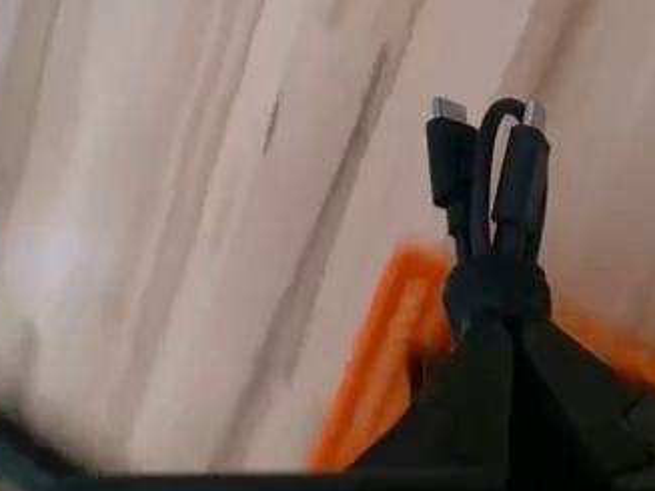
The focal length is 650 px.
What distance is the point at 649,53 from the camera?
21.6 centimetres

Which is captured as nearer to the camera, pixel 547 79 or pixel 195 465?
pixel 547 79

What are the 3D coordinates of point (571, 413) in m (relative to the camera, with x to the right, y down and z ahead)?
(0.026, 0.018, 0.067)

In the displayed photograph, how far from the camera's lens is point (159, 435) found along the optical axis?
0.347 m

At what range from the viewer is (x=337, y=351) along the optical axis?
0.292 meters

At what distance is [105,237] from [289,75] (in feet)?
0.428

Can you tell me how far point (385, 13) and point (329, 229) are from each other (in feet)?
0.308

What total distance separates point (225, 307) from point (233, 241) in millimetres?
32

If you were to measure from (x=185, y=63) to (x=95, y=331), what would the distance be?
14.5cm

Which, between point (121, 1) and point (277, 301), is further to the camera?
point (121, 1)

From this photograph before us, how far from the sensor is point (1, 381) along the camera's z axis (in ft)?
1.303

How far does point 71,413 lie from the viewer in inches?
14.73

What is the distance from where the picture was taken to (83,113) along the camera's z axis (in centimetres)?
34.8

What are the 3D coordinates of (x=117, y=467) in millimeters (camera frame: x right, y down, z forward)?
(-106, 115, 363)

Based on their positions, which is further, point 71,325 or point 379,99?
point 71,325

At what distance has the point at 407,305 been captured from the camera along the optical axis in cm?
21.9

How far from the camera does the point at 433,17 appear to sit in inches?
10.01

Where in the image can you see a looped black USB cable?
[491, 189]
